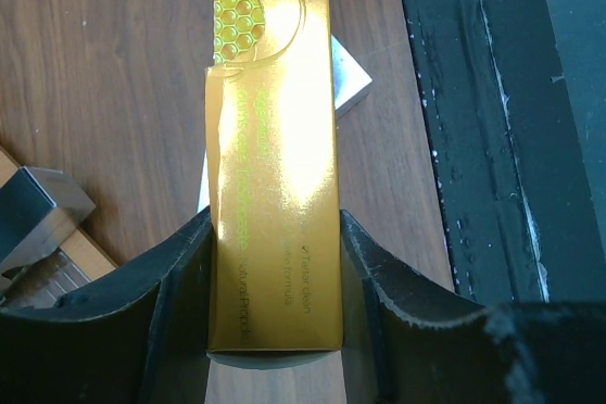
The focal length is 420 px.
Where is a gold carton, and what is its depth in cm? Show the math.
Location: (269, 91)
Opposite edges: (206, 117), (333, 115)
Size in pixels = √((333 − 206)² + (117 − 115)²) = 127 px
Actual size ≈ 3.6 cm
Distance from the camera = focal length × actual size / size in pixels = 420 × 3.6 / 127 = 11.9 cm
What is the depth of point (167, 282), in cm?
8.2
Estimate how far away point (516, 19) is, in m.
0.34
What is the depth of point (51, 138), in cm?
37.2
